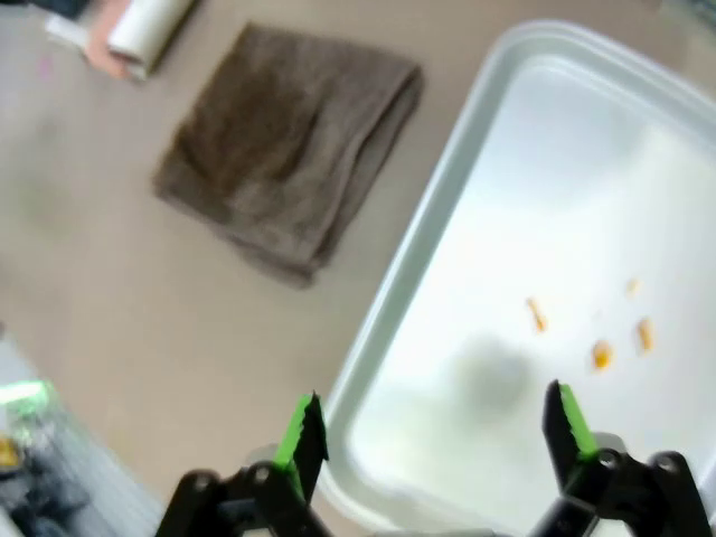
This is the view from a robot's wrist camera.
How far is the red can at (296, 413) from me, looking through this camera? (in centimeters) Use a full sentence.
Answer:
I'd need a view that shows the red can, and this one doesn't.
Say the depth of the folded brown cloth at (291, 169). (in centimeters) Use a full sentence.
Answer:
From the lens, the folded brown cloth at (291, 169) is about 26.1 centimeters away.
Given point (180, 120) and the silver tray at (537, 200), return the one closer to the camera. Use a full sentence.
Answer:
Checking point (180, 120) against the silver tray at (537, 200), the one with less depth is the silver tray at (537, 200).
